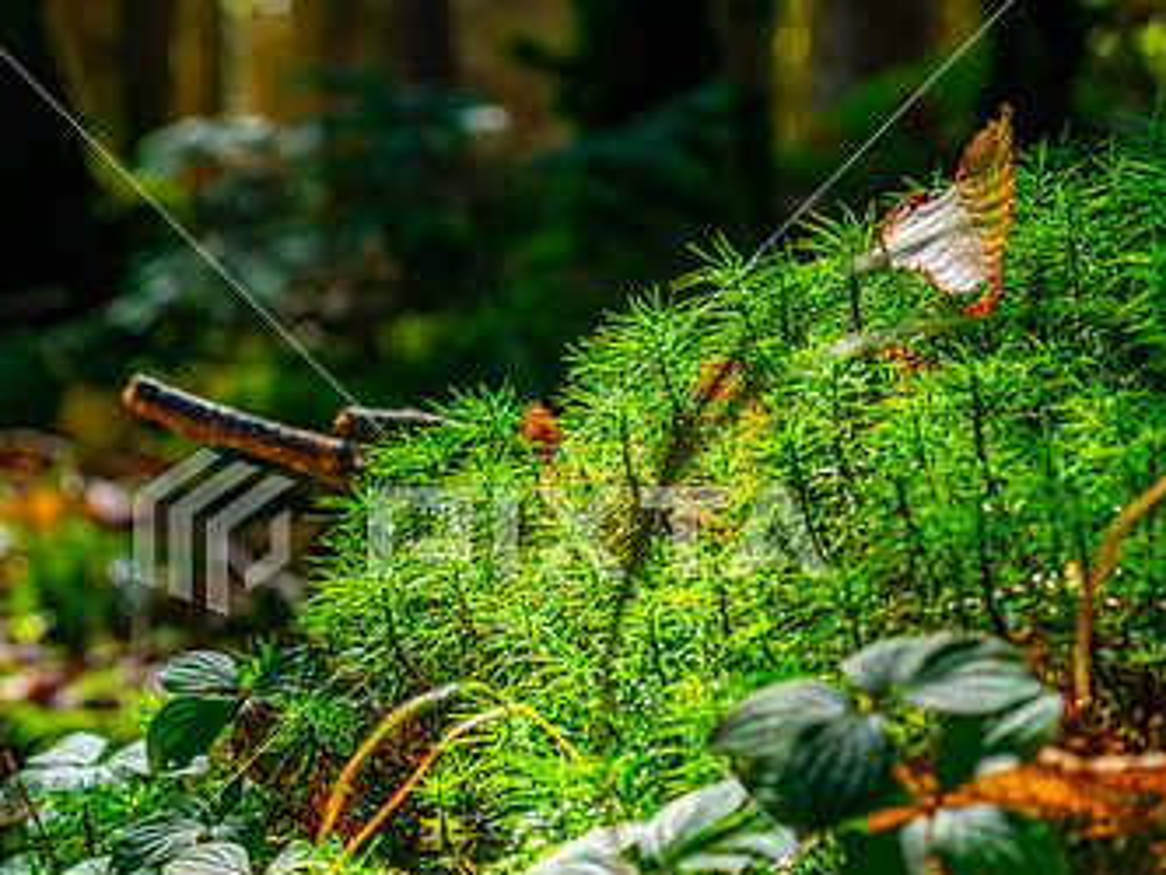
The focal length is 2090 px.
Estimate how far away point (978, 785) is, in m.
0.409
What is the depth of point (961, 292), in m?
0.504
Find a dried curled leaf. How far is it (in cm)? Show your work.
Pixel: (961, 222)
Edge pixels: (929, 278), (1010, 110)
Span in pixels = sqrt((1010 - 929)**2 + (278 - 110)**2) = 187 px
True span ~ 4.6 cm
Depth = focal length * true span / span in pixels = 2090 * 4.6 / 187 = 51.4 cm
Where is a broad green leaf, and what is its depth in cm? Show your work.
Pixel: (947, 673)
Edge pixels: (842, 663), (1041, 684)
Span in pixels = sqrt((1041 - 842)**2 + (684 - 663)**2) = 200 px
True span ~ 3.8 cm
Depth = focal length * true span / span in pixels = 2090 * 3.8 / 200 = 39.7 cm
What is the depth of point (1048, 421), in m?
0.482
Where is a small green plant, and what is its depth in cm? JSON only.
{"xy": [863, 782], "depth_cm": 38.9}
